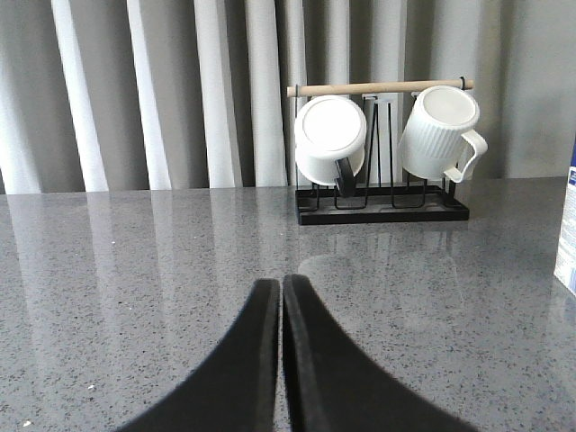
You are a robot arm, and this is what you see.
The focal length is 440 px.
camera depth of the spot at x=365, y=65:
75.4 cm
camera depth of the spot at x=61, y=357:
33.4 cm
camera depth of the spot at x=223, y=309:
39.1 cm
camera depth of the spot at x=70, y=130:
81.0 cm
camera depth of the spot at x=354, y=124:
52.4 cm
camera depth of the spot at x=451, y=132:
52.3 cm
